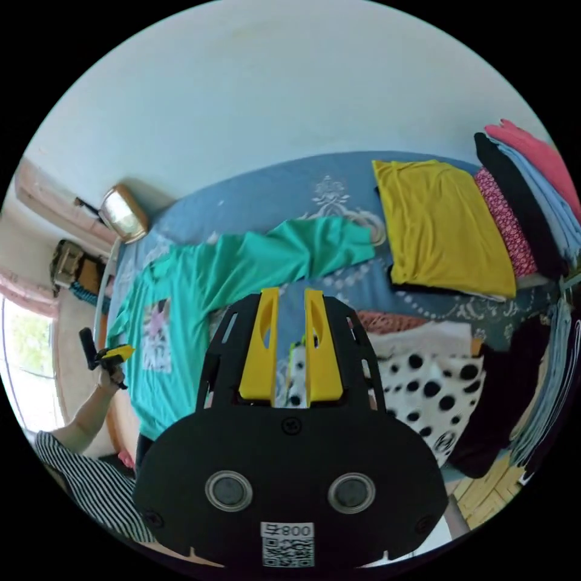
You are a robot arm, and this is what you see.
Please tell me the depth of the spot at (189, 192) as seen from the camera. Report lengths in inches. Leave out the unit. 27
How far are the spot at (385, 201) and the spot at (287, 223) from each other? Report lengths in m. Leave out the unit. 0.26
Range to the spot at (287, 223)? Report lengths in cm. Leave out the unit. 42
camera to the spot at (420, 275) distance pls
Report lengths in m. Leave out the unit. 0.26
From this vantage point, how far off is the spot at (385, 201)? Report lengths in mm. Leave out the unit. 339
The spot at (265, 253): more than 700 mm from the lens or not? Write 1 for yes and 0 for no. 0
